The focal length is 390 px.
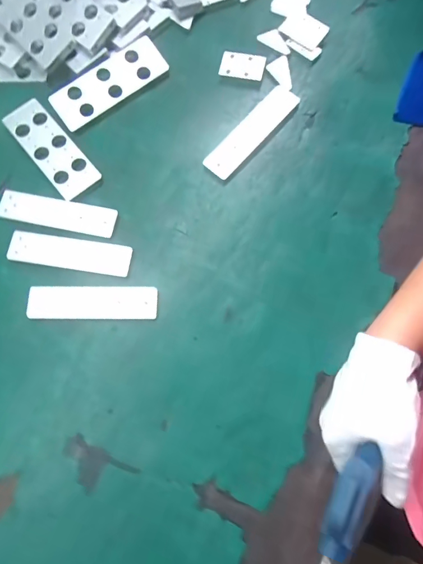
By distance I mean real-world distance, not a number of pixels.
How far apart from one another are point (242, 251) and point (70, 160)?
260mm

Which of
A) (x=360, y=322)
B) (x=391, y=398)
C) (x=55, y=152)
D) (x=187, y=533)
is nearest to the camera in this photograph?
(x=391, y=398)

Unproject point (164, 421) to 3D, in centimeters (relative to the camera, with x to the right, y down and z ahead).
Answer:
(-5.4, 15.9, 43.2)

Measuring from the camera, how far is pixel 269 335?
0.452 meters

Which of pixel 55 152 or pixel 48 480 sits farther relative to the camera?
pixel 55 152

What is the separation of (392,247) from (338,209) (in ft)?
0.267

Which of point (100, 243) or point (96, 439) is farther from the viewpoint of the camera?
point (100, 243)

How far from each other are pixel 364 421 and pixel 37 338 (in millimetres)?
369

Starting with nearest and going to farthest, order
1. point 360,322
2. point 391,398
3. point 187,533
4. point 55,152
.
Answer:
point 391,398 < point 187,533 < point 360,322 < point 55,152

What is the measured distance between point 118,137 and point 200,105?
12.3 centimetres

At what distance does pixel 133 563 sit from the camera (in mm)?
391

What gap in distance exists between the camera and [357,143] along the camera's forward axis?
1.715 ft

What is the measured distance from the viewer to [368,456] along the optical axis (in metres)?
0.269

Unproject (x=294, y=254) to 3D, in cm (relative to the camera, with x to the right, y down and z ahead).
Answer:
(10.5, -3.4, 49.0)

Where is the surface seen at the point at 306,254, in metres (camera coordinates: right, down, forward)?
(0.120, -0.035, 0.491)

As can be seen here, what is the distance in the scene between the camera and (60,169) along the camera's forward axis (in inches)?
20.26

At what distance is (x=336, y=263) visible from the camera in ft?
1.585

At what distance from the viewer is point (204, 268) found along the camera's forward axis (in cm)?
48.1

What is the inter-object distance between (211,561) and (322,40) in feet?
2.182

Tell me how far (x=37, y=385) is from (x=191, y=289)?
213 mm

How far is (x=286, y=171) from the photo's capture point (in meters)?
0.516

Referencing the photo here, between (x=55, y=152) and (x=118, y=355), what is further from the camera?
(x=55, y=152)

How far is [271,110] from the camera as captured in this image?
1.719 feet
